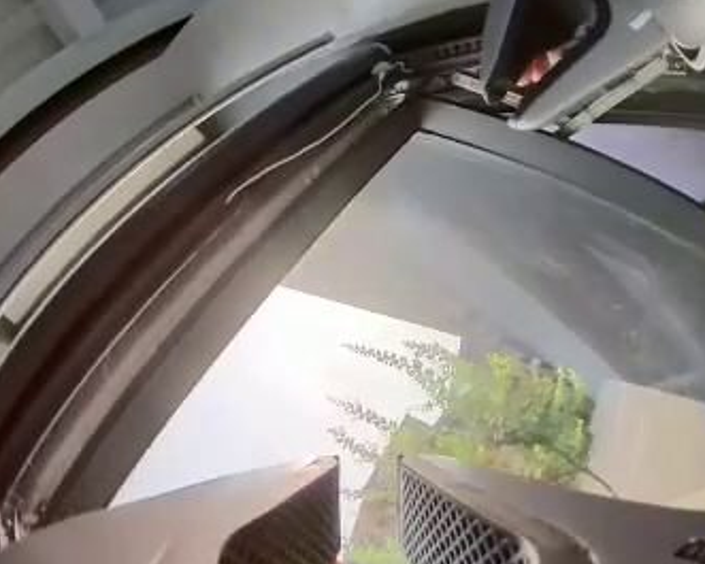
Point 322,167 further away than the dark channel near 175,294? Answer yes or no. yes
